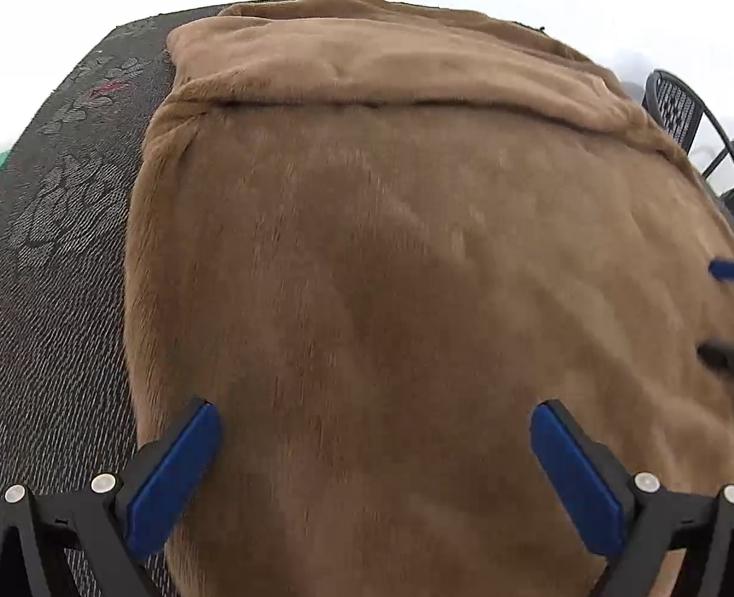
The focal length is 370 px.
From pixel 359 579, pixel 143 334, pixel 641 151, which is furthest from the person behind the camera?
pixel 641 151

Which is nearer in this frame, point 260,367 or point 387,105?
point 260,367

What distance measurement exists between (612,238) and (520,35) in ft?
1.24

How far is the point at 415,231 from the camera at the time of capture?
151mm

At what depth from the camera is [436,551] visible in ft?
0.29

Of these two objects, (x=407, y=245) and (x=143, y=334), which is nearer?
(x=143, y=334)

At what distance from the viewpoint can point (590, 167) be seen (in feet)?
0.68

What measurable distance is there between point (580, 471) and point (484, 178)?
150 millimetres

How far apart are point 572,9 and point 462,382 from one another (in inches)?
30.51

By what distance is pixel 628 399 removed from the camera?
0.12 metres

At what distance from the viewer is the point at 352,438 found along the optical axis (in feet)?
0.35

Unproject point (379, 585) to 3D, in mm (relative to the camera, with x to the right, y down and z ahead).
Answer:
(3, 81, 82)

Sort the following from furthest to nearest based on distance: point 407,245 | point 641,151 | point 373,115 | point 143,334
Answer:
point 641,151 > point 373,115 > point 407,245 > point 143,334

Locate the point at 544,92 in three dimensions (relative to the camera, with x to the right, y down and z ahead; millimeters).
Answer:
(134, -155, 226)

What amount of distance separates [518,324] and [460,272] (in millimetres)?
31

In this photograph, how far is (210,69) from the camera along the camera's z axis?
0.617 feet

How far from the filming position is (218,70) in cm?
18.7

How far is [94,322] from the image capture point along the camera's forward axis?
124 mm

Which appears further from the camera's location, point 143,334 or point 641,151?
point 641,151

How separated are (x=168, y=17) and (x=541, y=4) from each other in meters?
0.63

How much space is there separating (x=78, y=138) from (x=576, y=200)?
333mm

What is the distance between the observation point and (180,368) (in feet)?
0.35

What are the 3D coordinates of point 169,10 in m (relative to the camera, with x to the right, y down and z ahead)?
(-0.309, -0.441, 0.381)
